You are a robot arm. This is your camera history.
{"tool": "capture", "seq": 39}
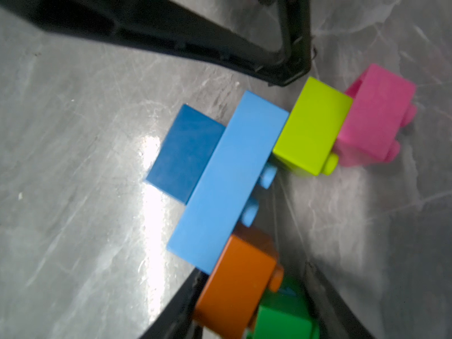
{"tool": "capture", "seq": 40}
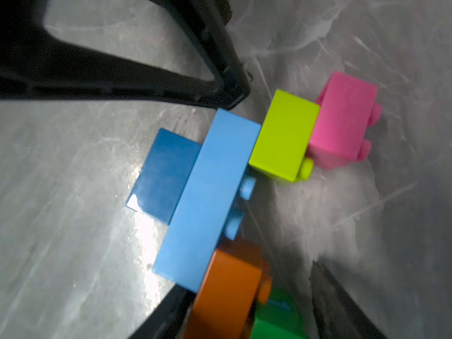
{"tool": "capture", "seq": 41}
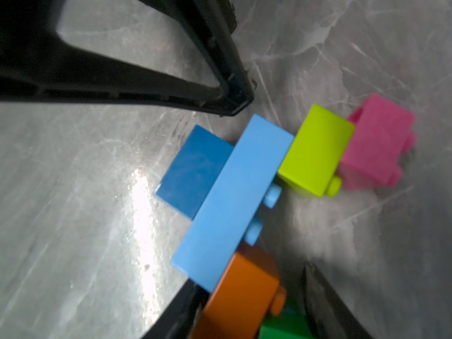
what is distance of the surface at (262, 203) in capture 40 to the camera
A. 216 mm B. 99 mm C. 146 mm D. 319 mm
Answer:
B. 99 mm
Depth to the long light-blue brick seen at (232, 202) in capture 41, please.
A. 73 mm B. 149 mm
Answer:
A. 73 mm
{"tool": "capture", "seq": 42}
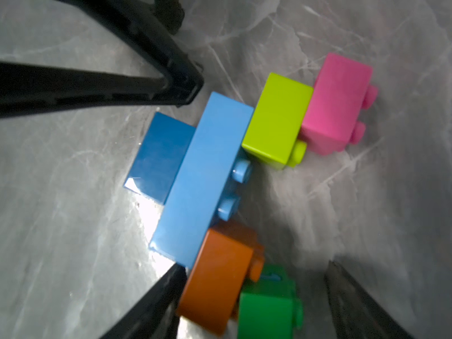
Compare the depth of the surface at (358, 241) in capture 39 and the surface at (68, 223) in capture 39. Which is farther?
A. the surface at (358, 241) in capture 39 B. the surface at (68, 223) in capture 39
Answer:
B. the surface at (68, 223) in capture 39
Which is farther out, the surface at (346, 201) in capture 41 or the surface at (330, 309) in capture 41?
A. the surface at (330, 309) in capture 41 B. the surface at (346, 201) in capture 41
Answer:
B. the surface at (346, 201) in capture 41
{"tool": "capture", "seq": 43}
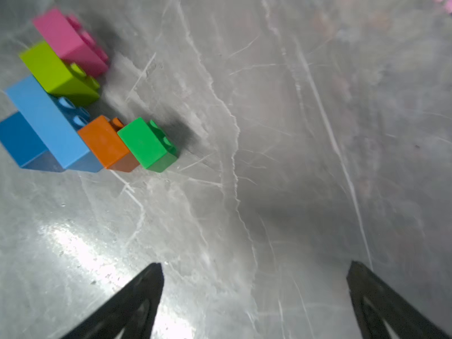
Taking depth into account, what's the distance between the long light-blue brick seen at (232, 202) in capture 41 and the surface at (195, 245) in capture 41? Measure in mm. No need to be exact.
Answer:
19 mm.
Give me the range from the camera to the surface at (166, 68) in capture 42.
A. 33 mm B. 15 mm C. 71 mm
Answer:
C. 71 mm
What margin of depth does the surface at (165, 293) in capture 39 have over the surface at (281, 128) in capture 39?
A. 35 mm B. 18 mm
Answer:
A. 35 mm
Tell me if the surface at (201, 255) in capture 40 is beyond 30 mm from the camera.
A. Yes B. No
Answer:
A. Yes
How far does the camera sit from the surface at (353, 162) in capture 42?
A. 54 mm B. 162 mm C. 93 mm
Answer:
C. 93 mm
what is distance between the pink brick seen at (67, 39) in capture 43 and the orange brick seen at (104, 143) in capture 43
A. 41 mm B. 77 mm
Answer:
B. 77 mm
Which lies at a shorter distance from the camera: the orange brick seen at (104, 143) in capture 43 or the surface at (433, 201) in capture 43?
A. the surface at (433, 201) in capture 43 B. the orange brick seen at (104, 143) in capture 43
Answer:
B. the orange brick seen at (104, 143) in capture 43
